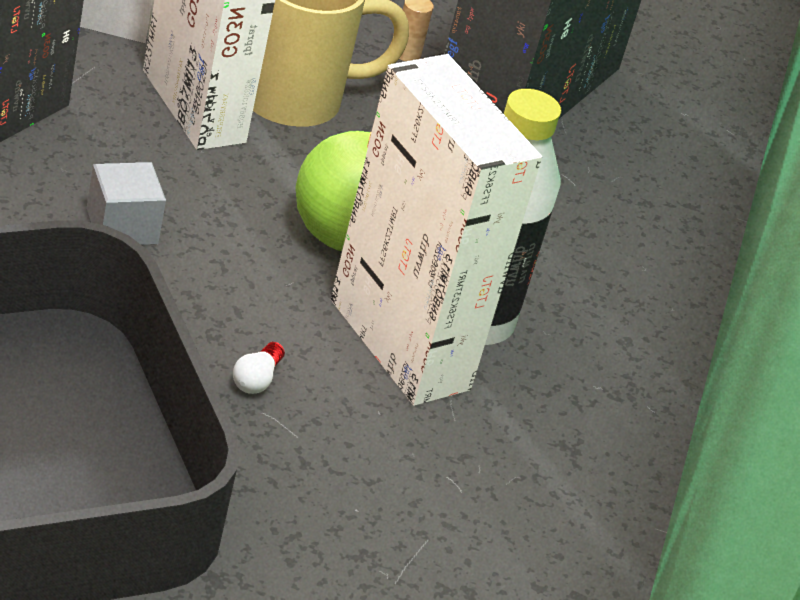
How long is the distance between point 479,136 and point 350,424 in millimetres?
182

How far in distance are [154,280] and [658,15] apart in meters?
0.575

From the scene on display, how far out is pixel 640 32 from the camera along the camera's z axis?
166.1 cm

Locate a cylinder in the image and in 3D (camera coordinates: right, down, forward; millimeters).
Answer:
(416,27), at (11, -182, 1553)

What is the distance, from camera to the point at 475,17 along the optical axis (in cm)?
145.6

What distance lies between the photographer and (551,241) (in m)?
1.451

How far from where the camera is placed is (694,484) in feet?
3.897

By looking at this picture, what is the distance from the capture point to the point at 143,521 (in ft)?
3.684

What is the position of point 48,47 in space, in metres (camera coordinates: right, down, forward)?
(-0.212, -0.152, 1.400)

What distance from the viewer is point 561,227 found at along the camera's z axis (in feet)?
4.805

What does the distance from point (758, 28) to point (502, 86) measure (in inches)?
12.16

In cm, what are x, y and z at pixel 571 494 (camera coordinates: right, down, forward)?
(9.5, 10.7, 128.0)

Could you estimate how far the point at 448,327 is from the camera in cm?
127.6

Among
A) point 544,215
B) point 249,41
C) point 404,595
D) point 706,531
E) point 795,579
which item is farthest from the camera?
point 249,41

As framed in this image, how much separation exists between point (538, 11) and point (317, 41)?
139 millimetres

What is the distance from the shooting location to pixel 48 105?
143.5 centimetres

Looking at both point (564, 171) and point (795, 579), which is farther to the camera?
point (564, 171)

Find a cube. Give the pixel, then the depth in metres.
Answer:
[127,200], 1.339 metres

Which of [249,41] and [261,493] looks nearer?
[261,493]
